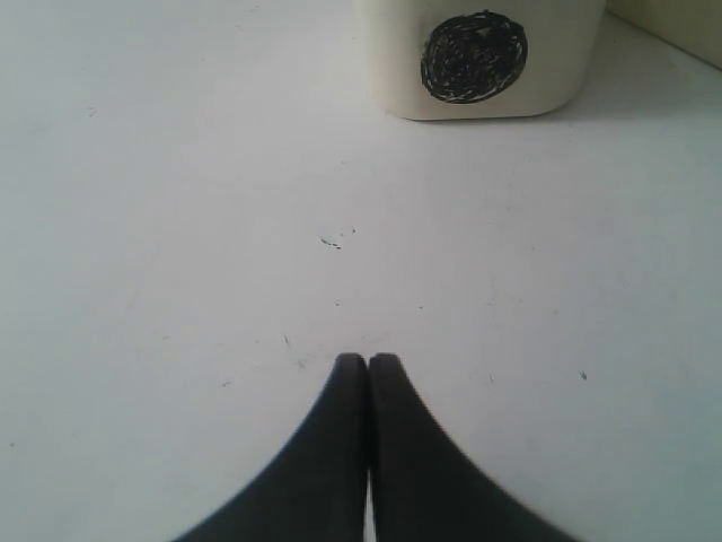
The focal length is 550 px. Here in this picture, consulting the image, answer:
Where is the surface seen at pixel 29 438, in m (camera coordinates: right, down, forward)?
(-0.154, 0.090, 0.262)

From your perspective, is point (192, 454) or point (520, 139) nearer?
point (192, 454)

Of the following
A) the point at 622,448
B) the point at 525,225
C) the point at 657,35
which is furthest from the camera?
the point at 657,35

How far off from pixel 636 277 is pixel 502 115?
0.13 m

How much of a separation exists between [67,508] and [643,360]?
0.869ft

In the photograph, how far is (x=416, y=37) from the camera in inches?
11.83

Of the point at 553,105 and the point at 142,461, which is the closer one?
the point at 142,461

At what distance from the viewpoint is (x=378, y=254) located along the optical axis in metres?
0.31

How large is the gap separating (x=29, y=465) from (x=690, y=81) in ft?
1.48

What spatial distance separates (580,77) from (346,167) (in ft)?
0.50

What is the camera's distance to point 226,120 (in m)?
0.40

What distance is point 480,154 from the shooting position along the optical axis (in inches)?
14.09

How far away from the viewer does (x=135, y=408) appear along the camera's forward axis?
26.8 centimetres

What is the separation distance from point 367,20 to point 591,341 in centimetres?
20.6

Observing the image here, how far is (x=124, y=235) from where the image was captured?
0.34 m

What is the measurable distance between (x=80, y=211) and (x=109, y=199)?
19mm

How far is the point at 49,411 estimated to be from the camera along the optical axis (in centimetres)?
27.1

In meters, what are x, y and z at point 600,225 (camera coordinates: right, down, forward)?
(0.136, -0.012, 0.314)

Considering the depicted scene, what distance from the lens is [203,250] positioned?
32.8cm

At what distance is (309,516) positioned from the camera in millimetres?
63

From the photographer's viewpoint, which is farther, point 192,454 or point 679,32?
point 679,32

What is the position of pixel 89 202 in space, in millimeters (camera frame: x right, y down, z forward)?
(-174, -28, 361)

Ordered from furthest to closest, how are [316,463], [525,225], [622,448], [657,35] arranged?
[657,35], [525,225], [622,448], [316,463]
